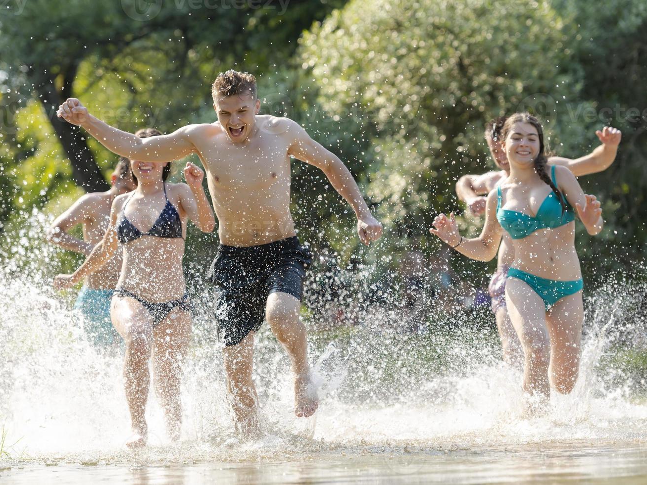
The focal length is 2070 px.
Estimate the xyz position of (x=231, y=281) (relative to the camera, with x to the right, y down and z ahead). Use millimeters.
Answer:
(-502, 212, 11293)

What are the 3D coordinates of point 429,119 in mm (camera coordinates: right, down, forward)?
(1526, -1779, 29841)

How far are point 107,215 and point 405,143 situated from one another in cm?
1585

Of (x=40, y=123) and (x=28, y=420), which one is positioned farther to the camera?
(x=40, y=123)

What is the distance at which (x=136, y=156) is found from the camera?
35.9 feet

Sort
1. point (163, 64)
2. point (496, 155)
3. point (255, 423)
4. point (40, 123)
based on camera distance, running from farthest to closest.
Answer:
point (40, 123) → point (163, 64) → point (496, 155) → point (255, 423)

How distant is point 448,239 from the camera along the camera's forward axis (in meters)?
12.3

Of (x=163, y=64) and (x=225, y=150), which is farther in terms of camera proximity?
(x=163, y=64)

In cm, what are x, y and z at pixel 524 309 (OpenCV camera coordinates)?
(112, 37, 1150)

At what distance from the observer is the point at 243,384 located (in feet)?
36.7

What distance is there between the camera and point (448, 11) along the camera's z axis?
29249 mm

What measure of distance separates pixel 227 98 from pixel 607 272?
720 inches

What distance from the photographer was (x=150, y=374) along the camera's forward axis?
40.2 feet

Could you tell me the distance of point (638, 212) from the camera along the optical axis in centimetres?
3126

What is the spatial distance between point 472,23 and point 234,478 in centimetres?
2154

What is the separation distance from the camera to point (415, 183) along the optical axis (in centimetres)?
2860

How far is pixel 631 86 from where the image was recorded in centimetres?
3127

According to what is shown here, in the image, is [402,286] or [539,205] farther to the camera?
[402,286]

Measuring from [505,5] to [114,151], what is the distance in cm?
1902

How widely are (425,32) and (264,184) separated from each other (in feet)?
60.9

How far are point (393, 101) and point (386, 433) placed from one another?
1860 centimetres

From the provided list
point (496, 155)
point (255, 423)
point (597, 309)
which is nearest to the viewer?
point (255, 423)

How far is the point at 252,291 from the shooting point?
1122 cm
